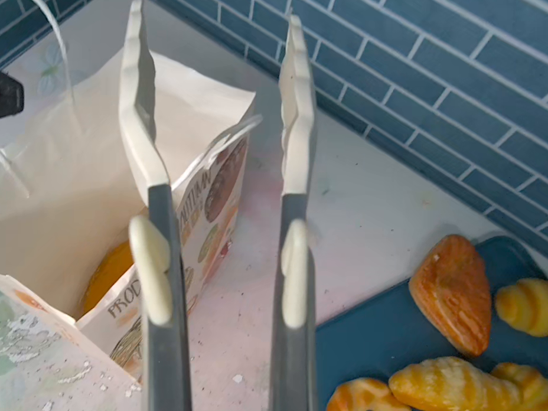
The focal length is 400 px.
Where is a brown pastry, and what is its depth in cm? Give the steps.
Position in the image: (447, 281)
Edges: (433, 323), (485, 274)
Apparent span = √((485 − 433)² + (323 − 274)²) = 71 px
True span ≈ 8.8 cm
Depth = focal length × true span / apparent span = 400 × 8.8 / 71 = 49.6 cm
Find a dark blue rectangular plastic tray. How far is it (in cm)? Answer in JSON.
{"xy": [381, 335], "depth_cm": 51.9}
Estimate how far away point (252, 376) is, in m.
0.493
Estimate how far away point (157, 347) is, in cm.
7.9
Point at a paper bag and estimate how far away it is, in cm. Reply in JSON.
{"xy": [3, 234], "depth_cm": 30.8}
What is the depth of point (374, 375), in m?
0.498
